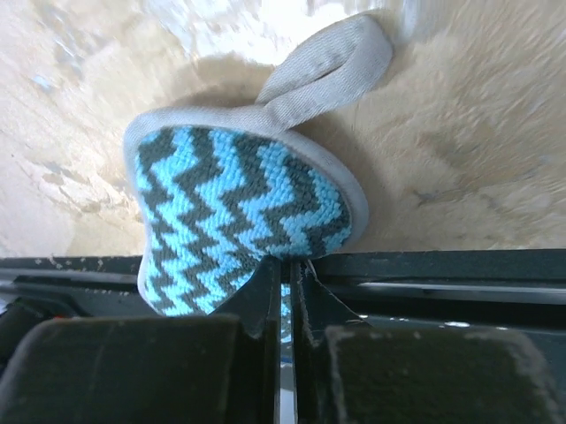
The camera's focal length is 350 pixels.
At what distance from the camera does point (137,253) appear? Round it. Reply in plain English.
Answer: The distance from the camera to point (137,253) comes out to 0.23 m.
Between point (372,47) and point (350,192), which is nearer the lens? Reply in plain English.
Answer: The nearer to the camera, of point (350,192) and point (372,47), is point (372,47).
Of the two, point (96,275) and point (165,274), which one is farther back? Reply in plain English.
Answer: Between point (165,274) and point (96,275), the one that lies farther from the camera is point (96,275).
